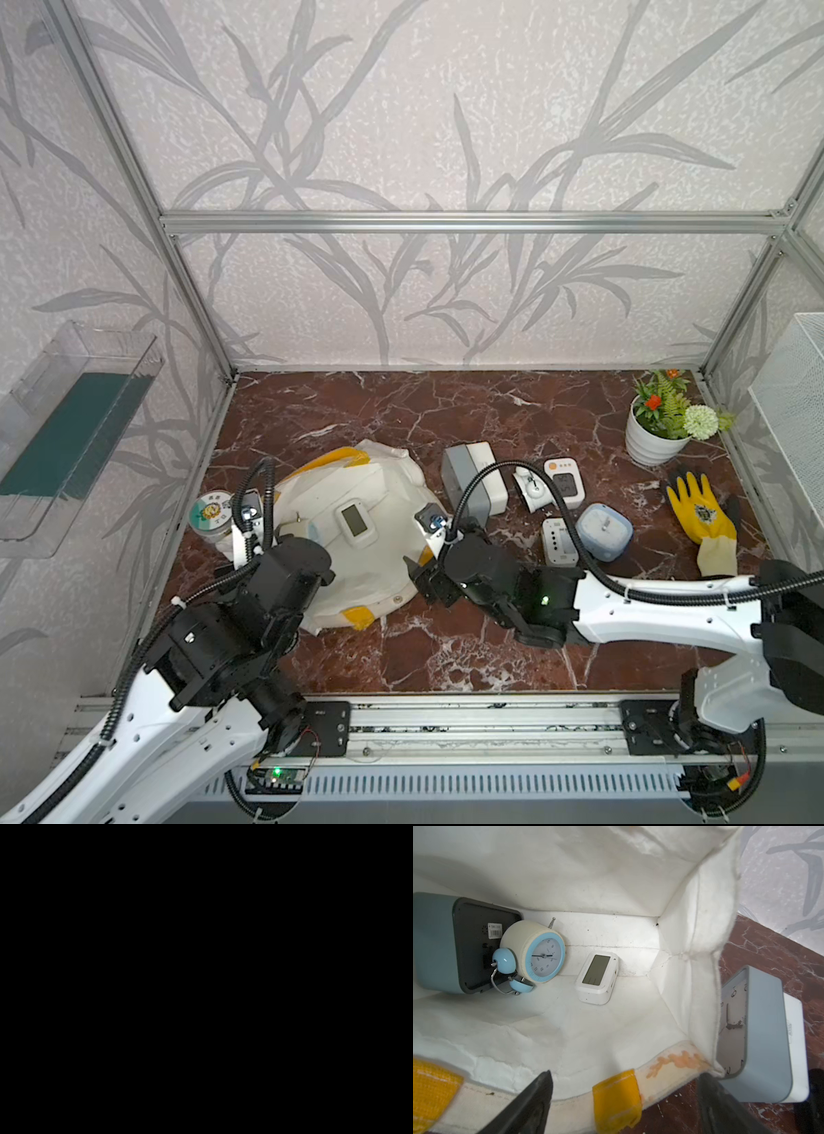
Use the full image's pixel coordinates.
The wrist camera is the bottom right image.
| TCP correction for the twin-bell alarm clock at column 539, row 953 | Left: 5 in; up: 0 in |
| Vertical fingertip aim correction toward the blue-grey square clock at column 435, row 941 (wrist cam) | Up |
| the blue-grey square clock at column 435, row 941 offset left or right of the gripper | Left: 7 in |
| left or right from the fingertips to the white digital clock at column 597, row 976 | Left |
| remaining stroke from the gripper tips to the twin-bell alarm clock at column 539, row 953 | 7 in |
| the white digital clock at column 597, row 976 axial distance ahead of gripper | 7 in |
